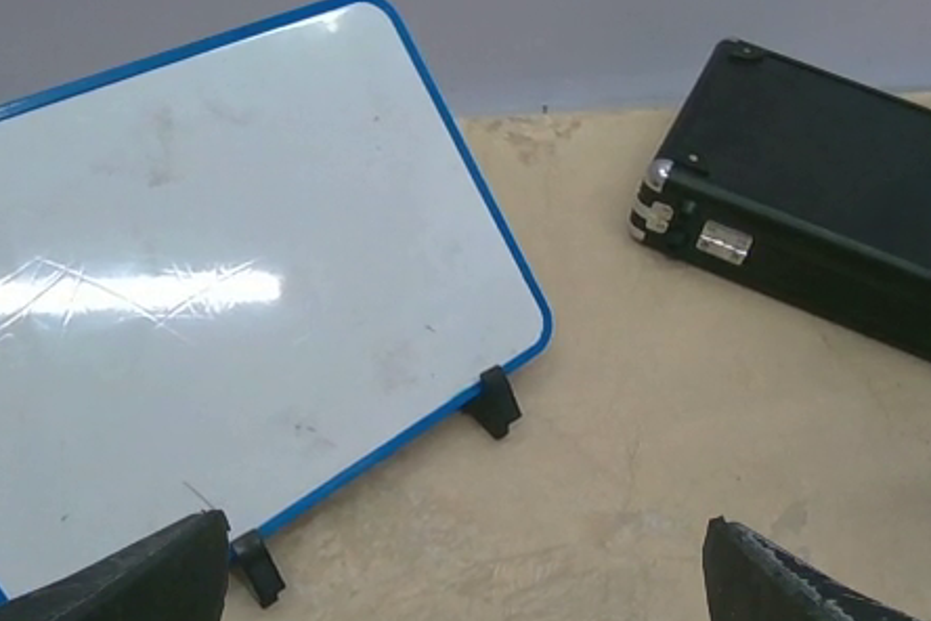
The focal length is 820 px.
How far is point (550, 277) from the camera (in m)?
0.532
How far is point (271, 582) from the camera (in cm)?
36.4
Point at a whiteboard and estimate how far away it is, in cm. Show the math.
Location: (177, 282)
Edges: (101, 76), (248, 527)
Apparent span = √((248 - 101)² + (527 - 76)²) = 474 px
Actual span ≈ 20.9 cm
Distance = focal length × actual span / apparent span = 820 × 20.9 / 474 = 36.2 cm
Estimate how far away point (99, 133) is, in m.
0.352
